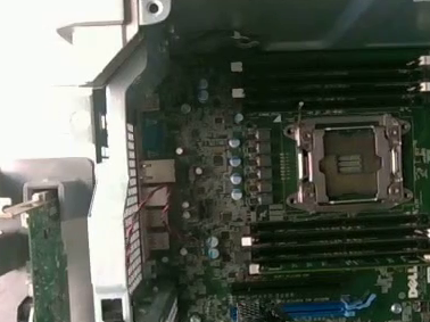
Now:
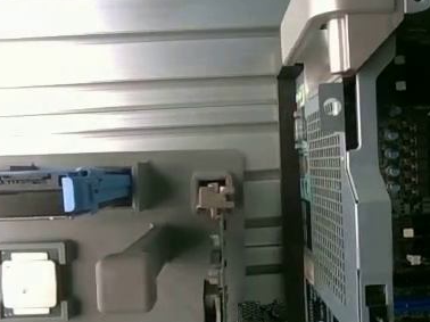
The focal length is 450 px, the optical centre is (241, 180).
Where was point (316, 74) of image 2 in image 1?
hidden
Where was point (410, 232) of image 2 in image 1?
[247, 241]
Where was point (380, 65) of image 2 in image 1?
[129, 77]
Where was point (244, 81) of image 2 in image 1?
hidden
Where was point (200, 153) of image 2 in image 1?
[49, 160]
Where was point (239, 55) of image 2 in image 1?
hidden
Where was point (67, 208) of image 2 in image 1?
out of view
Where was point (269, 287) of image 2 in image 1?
hidden
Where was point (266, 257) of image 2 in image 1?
hidden
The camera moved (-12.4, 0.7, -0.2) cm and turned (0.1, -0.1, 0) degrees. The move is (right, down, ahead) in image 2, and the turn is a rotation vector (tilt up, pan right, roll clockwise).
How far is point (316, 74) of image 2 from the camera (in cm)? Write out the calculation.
In image 1: hidden, so can't triangulate
Depth by eye ≈ 31.6 cm
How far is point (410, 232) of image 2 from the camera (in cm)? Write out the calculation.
In image 1: (247, 241)
Lens distortion: small
Corrected for the turn = (247, 241) rotated by (-0.1, 0.1, 0) degrees = (248, 242)
Parallax in x = 248 − 410 = -162 px
Pixels from centre = 248 − 241 = 7 px
Depth = (focal length × move right − pixels from centre × move ahead) / parallax = (450 × (-12.4) − 7 × (-0.2)) / (-162) = (-5580 − (-1.4)) / (-162) = -5578.6 / (-162) = 34.4 cm
